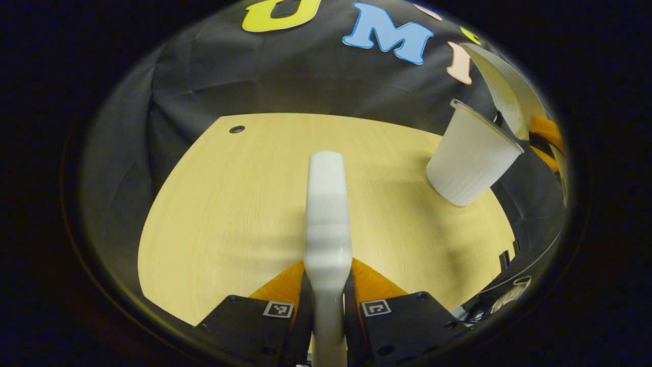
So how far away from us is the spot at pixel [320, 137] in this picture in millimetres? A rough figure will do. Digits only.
489
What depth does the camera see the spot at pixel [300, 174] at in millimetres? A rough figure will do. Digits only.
370
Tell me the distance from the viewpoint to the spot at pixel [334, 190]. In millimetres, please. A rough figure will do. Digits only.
140
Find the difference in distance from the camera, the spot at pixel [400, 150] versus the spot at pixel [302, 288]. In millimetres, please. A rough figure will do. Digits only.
417
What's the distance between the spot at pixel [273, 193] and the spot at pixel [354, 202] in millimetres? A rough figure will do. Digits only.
169
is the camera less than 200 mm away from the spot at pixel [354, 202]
No.
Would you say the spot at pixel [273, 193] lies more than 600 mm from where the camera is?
No.
